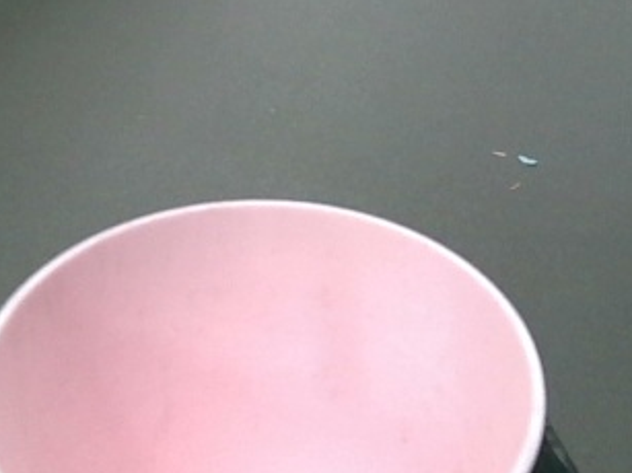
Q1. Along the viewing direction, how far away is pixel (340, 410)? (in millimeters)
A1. 161 millimeters

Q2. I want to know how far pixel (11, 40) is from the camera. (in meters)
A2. 0.349 meters

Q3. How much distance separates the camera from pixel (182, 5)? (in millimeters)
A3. 387 millimeters

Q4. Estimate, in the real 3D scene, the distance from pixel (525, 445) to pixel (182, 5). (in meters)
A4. 0.322 meters

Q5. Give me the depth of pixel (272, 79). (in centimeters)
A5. 33.4 centimeters

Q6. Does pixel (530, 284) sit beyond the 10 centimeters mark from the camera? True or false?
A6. True

